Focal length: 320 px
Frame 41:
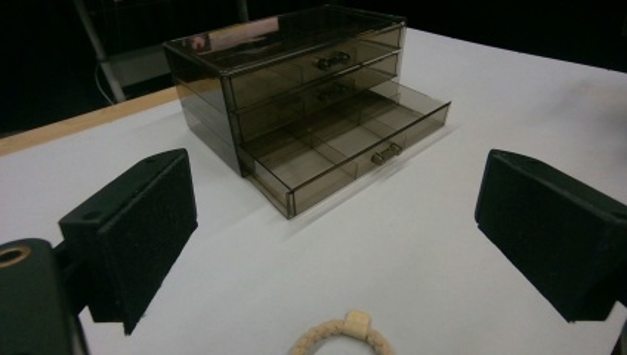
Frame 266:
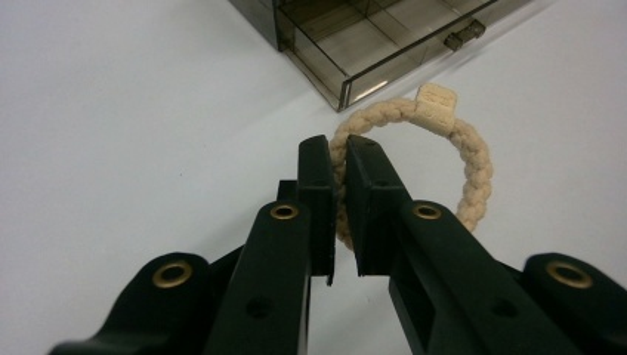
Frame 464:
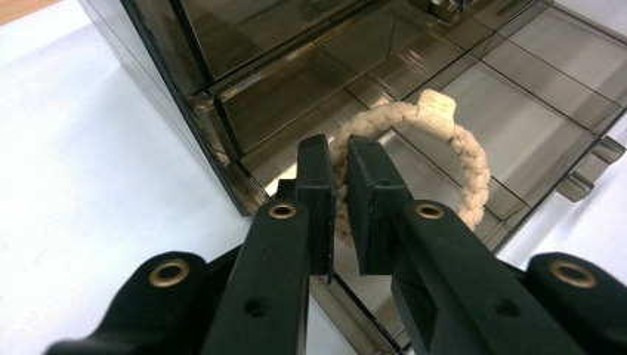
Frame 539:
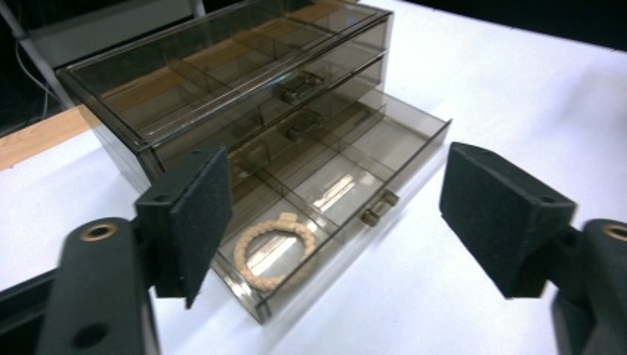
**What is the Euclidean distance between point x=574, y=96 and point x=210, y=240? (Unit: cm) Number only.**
43

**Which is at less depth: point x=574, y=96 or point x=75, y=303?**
point x=75, y=303

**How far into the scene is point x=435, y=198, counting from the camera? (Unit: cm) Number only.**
27

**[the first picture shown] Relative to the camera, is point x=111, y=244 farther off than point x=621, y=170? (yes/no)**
no

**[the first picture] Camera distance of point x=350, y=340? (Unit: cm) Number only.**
19

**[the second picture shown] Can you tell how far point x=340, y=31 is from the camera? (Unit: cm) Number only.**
26

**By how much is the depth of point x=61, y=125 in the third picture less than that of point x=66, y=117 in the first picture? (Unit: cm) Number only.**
144

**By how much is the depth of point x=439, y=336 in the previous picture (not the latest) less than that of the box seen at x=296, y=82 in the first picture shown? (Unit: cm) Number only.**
24

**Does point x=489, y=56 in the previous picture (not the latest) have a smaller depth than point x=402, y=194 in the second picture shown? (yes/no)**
no

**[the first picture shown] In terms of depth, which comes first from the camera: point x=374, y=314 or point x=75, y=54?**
point x=374, y=314

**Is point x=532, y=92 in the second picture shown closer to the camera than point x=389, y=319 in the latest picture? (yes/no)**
no

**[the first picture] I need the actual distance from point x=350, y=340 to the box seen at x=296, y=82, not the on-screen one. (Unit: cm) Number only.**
22

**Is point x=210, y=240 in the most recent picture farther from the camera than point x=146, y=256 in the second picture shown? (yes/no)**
no

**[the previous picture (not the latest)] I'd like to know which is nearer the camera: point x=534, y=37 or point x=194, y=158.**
point x=194, y=158

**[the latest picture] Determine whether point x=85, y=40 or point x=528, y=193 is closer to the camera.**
point x=528, y=193

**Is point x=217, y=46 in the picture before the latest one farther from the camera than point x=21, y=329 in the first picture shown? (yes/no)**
yes

